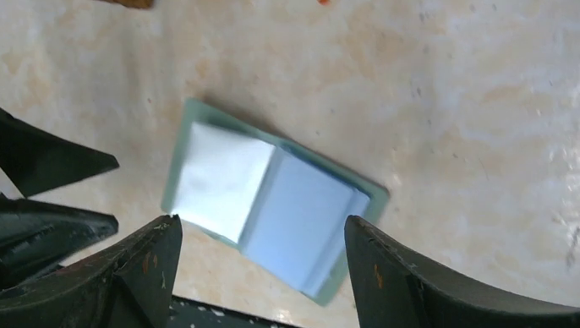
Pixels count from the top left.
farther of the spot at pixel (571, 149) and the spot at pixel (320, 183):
spot at pixel (320, 183)
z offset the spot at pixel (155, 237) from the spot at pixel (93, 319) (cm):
4
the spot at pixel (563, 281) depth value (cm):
21
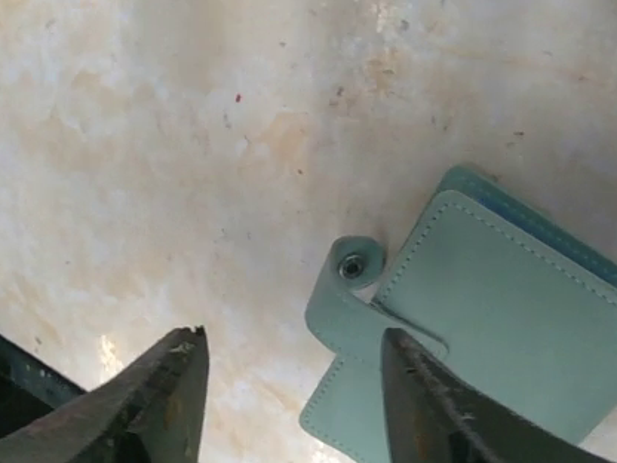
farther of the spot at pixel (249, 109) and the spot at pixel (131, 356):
spot at pixel (131, 356)
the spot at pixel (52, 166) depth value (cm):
33
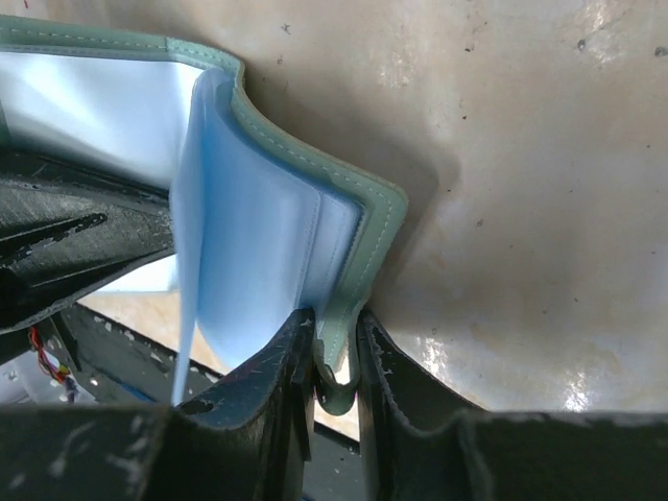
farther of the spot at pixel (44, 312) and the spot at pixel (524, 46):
spot at pixel (44, 312)
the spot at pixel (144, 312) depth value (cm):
28
